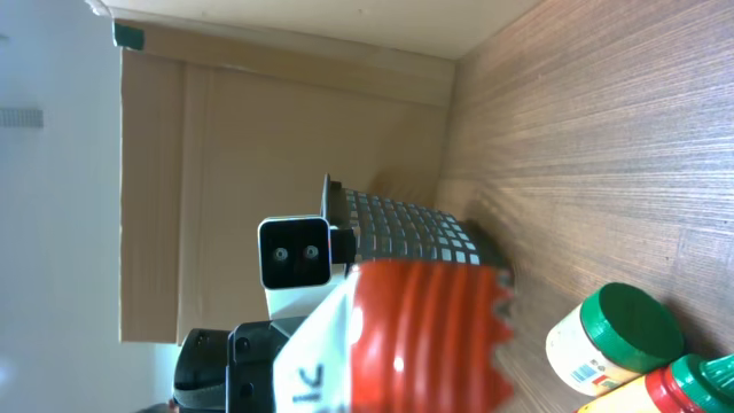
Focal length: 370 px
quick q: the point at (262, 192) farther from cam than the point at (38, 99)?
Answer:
Nope
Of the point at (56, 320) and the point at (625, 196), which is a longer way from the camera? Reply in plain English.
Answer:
Comparing how far the point at (56, 320) and the point at (625, 196) are from the camera, the farther is the point at (56, 320).
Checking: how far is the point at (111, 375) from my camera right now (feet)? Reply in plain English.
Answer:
The z-distance from the camera to the point at (111, 375) is 7.6 feet.
